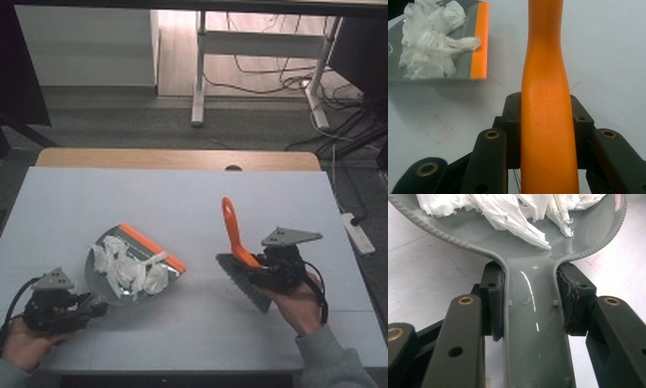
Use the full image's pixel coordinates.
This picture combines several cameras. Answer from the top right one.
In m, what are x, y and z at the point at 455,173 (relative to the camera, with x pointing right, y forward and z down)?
(-0.023, 0.065, 0.028)

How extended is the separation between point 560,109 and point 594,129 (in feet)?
0.06

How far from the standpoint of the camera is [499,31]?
0.33m

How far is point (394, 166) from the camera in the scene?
20.6cm

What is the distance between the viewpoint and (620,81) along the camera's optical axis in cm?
21.5

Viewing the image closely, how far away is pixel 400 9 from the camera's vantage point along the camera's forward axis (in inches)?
18.44

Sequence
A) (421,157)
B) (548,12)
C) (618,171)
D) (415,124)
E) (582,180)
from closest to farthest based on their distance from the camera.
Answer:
(618,171)
(548,12)
(582,180)
(421,157)
(415,124)

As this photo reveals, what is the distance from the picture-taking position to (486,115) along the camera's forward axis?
0.733ft

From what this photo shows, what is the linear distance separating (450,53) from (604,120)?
193mm

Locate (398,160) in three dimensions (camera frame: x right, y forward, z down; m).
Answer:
(-0.139, 0.209, 0.074)

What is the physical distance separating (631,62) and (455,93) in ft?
0.81

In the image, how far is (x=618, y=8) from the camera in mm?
306

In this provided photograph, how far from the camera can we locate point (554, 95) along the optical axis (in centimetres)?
8.2

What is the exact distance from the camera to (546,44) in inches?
3.66

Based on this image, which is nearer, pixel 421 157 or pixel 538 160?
pixel 538 160

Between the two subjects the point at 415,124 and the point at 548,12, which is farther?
the point at 415,124
